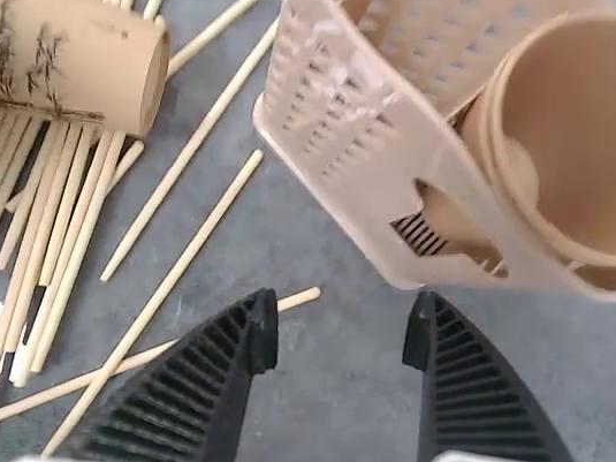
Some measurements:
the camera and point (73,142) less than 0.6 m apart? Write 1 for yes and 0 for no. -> 1
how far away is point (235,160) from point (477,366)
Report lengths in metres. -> ~0.216 m
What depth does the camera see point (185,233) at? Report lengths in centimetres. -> ~28.4 cm
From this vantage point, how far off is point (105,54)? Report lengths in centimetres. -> ~22.8 cm
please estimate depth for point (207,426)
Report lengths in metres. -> ~0.089 m
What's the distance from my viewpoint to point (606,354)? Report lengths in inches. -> ~12.5 in
